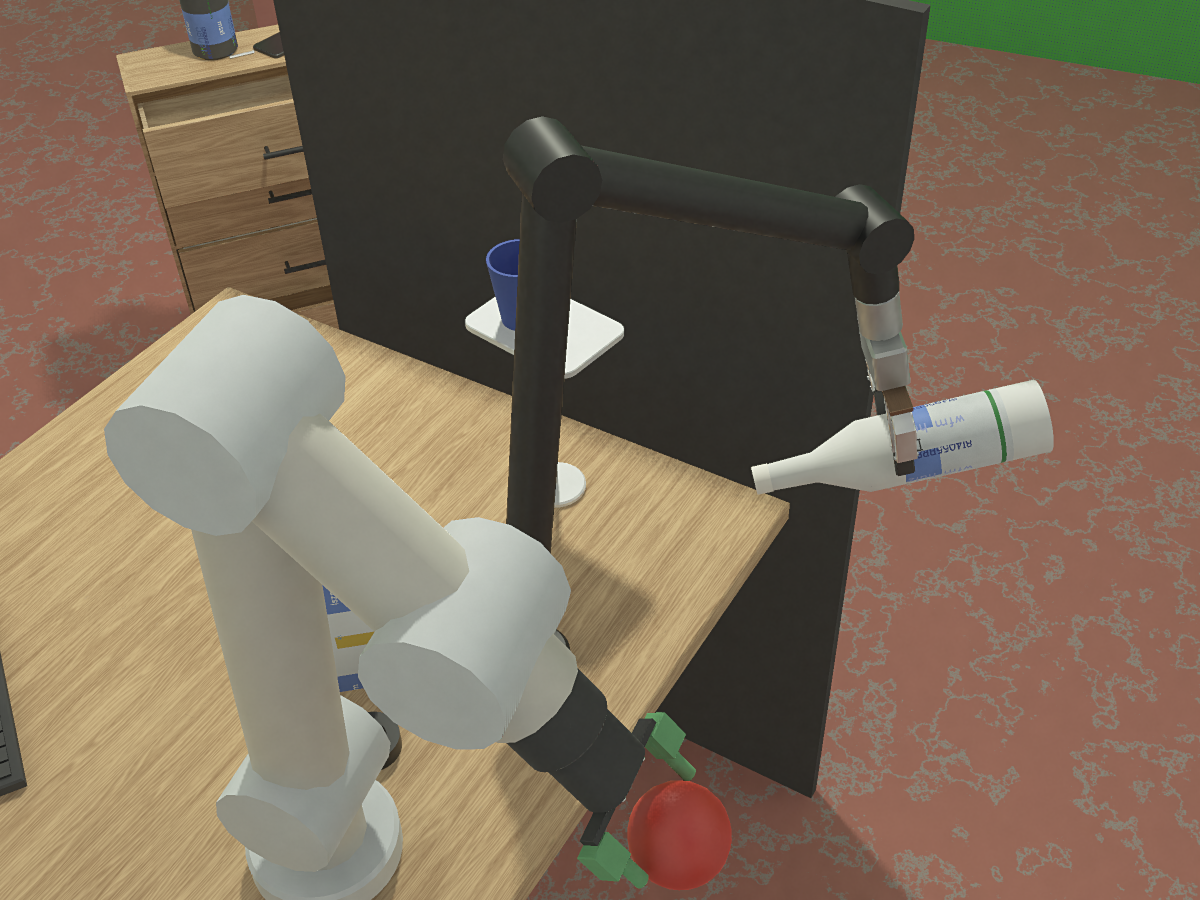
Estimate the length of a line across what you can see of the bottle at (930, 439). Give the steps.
Actual span ≈ 30.2 cm
Edges: (754, 480), (1049, 413)
Span in pixels = √((1049 − 754)² + (480 − 413)²) = 303 px
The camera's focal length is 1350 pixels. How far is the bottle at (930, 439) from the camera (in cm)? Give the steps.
Distance = focal length × actual span / span in pixels = 1350 × 30.2 / 303 = 134.6 cm
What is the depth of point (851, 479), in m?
1.387
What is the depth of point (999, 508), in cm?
278.0
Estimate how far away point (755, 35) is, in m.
1.454
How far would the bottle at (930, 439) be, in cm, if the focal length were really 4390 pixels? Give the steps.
Distance = focal length × actual span / span in pixels = 4390 × 30.2 / 303 = 437.6 cm
